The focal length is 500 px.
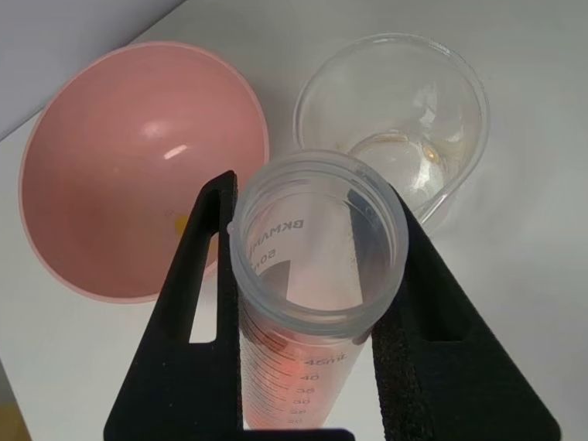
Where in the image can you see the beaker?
(393, 112)

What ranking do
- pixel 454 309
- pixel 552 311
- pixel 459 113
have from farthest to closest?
pixel 552 311
pixel 459 113
pixel 454 309

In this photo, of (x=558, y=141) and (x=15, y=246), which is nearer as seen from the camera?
(x=558, y=141)

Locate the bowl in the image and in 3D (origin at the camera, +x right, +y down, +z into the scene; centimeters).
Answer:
(129,164), at (-11.2, -3.8, 33.2)

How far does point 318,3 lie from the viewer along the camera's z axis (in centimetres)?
35.4

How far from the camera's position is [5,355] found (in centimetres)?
34.6

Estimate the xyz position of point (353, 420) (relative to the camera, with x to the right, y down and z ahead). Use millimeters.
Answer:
(34, 115, 294)

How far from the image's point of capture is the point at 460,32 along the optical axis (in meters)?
0.330

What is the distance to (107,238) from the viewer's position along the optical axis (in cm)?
31.4

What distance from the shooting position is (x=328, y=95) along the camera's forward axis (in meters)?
0.241

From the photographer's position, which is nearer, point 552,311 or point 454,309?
point 454,309

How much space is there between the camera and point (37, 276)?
0.354 m

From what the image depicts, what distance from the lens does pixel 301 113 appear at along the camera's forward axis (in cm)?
22.1

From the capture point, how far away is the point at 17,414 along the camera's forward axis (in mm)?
1133

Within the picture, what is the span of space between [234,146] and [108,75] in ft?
0.289

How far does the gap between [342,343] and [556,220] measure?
0.808ft

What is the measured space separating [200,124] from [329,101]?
0.357ft

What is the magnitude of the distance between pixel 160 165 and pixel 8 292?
0.151 meters

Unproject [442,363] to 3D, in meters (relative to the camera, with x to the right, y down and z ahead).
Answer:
(0.022, 0.021, 0.076)
